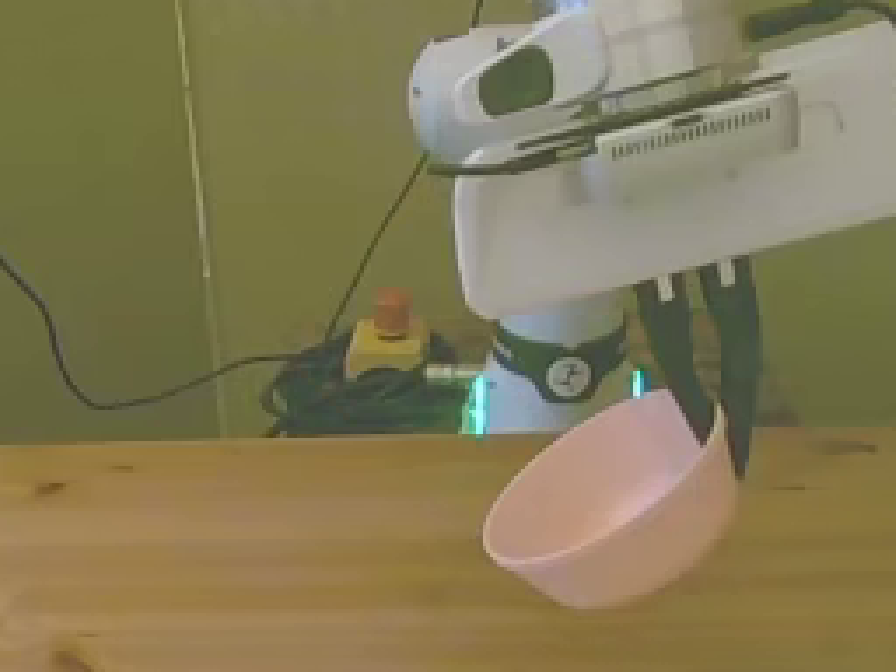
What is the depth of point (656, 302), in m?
0.611
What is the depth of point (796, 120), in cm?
58.1
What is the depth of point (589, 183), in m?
0.594
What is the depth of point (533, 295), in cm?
60.7
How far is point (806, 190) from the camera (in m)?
0.586
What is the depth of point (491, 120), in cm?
57.3
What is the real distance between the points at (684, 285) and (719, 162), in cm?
5.3
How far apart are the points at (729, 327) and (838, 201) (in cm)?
6.8
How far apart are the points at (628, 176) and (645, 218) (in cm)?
1.9
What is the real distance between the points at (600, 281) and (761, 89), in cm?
10.1
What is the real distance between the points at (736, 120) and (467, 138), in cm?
11.4
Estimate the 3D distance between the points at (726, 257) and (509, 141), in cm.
10.9
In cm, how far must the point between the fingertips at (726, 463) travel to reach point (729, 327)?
6.5
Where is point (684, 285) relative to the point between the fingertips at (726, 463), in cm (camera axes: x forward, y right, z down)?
-3.2, -2.7, -7.6
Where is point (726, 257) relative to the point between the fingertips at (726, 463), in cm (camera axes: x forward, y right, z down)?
-3.6, -1.0, -8.8
